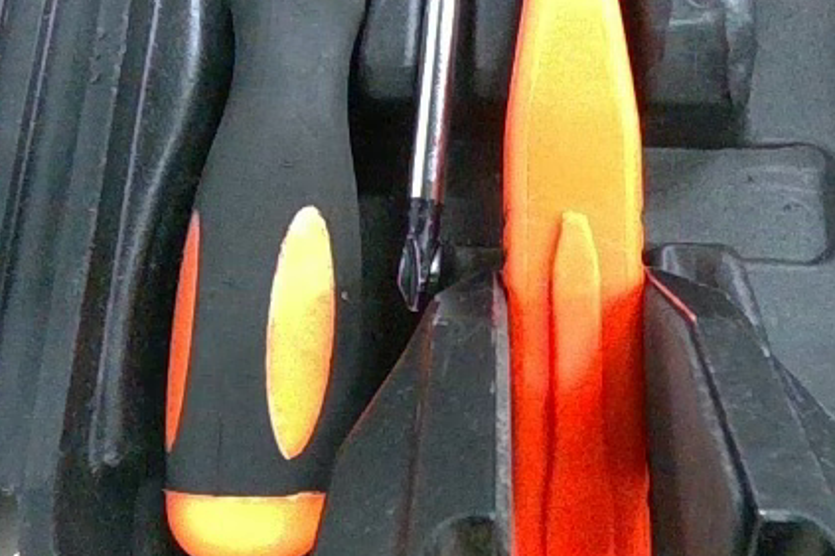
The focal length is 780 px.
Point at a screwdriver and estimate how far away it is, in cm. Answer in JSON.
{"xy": [263, 344], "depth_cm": 9.1}
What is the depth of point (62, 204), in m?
0.091
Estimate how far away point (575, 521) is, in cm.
8.6
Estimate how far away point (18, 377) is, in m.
0.088
